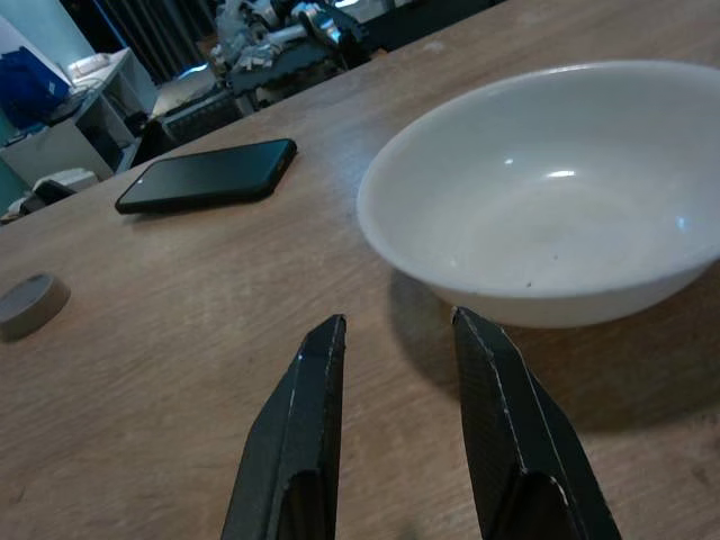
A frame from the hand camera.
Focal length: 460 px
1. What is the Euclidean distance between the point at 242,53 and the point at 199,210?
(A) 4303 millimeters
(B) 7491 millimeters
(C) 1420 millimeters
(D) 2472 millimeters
C
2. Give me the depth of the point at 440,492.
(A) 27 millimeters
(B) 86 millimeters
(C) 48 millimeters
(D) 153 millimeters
D
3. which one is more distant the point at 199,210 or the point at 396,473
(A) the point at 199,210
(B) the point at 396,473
A
